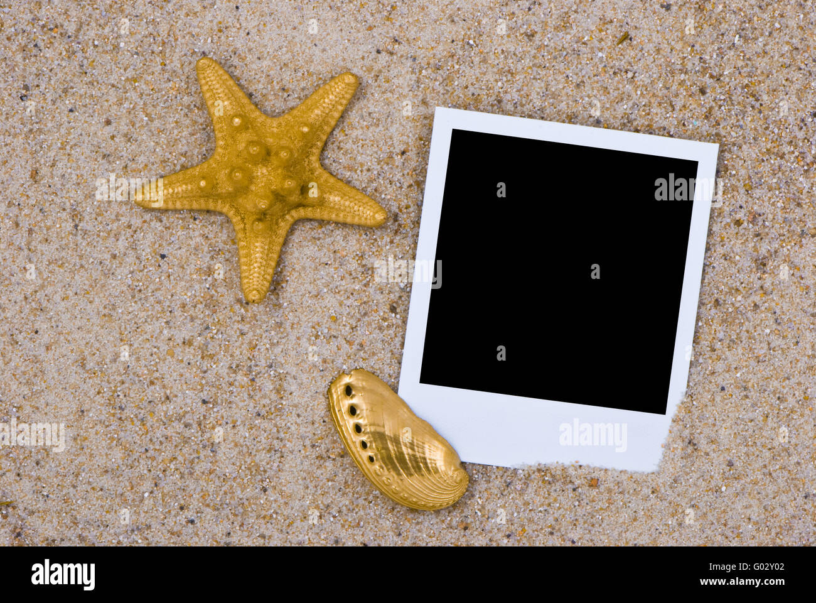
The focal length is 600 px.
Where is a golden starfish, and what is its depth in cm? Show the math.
Location: (266, 173)
Edge pixels: (244, 295), (332, 79)
Size in the image = sqrt((332 - 244)^2 + (295 - 79)^2) = 233 px
Actual size ≈ 7.0 cm
Depth = focal length * actual size / size in the image = 600 * 7.0 / 233 = 18.0 cm
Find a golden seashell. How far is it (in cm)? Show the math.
Location: (394, 443)
Edge pixels: (334, 380), (451, 504)
Size in the image = sqrt((451 - 334)^2 + (504 - 380)^2) = 170 px
Actual size ≈ 5.3 cm
Depth = focal length * actual size / size in the image = 600 * 5.3 / 170 = 18.7 cm
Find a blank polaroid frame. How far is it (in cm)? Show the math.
Location: (555, 288)
Edge pixels: (533, 462), (575, 127)
Size in the image = sqrt((575 - 533)^2 + (462 - 127)^2) = 338 px
Actual size ≈ 10.7 cm
Depth = focal length * actual size / size in the image = 600 * 10.7 / 338 = 19.0 cm
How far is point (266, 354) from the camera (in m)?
0.189
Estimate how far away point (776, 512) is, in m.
0.190
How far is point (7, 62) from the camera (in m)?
0.187
